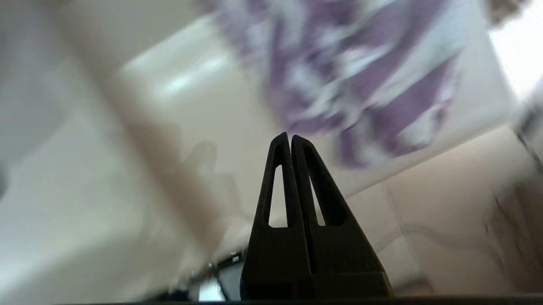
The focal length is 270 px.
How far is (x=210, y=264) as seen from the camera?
37.4 centimetres

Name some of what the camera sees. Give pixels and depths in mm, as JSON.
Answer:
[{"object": "towel", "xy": [339, 72], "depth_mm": 253}]

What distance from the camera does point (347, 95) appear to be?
0.840ft
